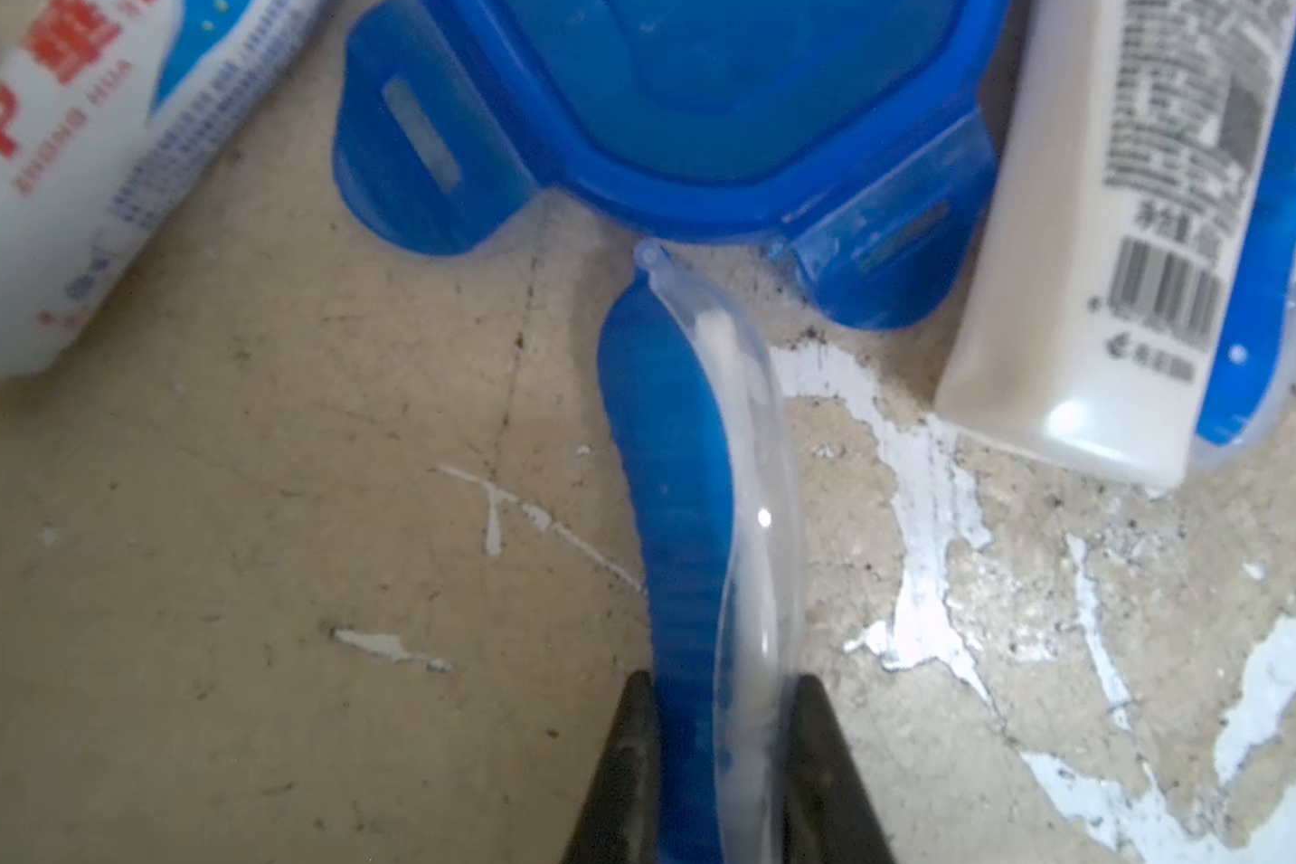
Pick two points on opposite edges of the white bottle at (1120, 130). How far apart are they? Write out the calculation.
Physical span ≈ 3.3 cm
Opposite edges: (1016, 107), (1261, 163)
Span in pixels = √((1261 − 1016)² + (163 − 107)²) = 251 px
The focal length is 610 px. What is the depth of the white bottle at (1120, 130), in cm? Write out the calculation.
Depth = focal length × physical span / span in pixels = 610 × 3.3 / 251 = 8.0 cm
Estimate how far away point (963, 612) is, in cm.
10.5
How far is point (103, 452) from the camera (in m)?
0.09
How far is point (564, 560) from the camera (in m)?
0.10
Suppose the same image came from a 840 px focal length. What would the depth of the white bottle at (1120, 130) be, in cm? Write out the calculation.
Depth = focal length × physical span / span in pixels = 840 × 3.3 / 251 = 11.0 cm
